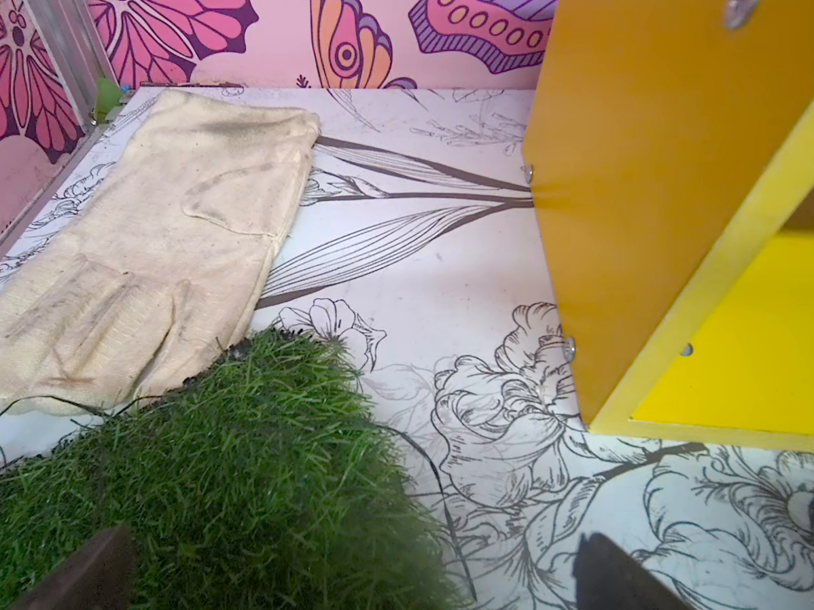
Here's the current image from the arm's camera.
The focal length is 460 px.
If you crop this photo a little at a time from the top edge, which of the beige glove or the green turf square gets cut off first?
The beige glove.

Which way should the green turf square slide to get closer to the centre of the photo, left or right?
Right.

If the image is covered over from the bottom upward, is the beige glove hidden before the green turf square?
No.

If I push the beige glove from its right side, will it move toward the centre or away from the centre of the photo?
Away from the centre.

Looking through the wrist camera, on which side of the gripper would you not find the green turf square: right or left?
Right.

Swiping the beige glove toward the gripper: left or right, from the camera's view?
Right.

